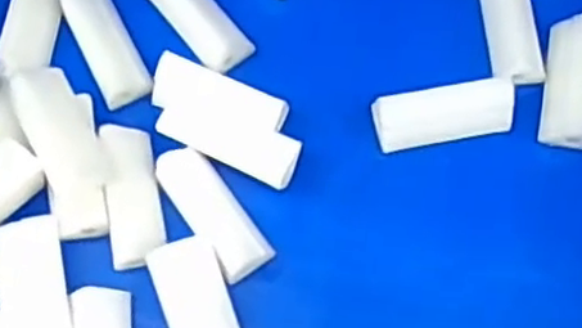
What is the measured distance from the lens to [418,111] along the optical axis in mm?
284

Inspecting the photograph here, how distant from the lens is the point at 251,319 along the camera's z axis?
0.876ft

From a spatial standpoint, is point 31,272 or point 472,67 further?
point 472,67

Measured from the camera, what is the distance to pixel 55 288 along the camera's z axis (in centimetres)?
25.8

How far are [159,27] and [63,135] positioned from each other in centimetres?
6.2

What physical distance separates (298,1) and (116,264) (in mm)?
118

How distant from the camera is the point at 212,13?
0.295 meters

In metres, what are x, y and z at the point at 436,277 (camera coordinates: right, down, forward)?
(0.047, 0.037, 0.276)

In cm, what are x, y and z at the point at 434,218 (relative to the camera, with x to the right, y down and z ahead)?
(4.8, 1.8, 28.1)

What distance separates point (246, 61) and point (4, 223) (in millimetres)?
99

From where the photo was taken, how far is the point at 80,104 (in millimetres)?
272

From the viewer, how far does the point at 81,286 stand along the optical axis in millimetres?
260

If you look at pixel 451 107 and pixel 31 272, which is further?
pixel 451 107

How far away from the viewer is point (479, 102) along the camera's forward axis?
0.285 m

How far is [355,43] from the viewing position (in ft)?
1.005

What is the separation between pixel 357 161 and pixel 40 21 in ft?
0.403

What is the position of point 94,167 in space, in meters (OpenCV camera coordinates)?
(-0.063, 0.001, 0.267)

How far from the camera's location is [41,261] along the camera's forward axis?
0.260 m

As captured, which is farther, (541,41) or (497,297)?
(541,41)

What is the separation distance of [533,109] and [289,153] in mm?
89

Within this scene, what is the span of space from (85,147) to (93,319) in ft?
0.179
